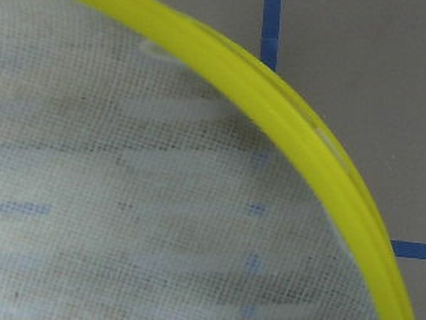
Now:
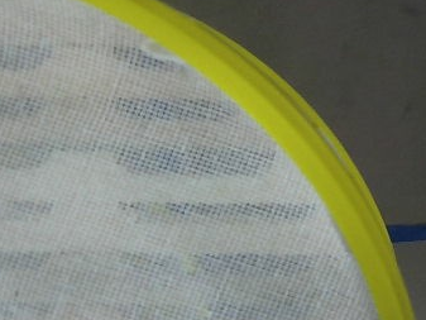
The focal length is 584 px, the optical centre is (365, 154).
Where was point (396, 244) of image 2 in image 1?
hidden
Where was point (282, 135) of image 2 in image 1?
moved
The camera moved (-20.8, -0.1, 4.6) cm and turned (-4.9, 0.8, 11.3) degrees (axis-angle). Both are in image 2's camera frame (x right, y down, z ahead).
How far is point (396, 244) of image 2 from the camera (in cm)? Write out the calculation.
In image 1: hidden, so can't triangulate
Depth by eye ~ 31.3 cm
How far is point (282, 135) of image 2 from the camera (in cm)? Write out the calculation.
In image 1: it moved, so can't triangulate
Depth by eye ~ 12.6 cm
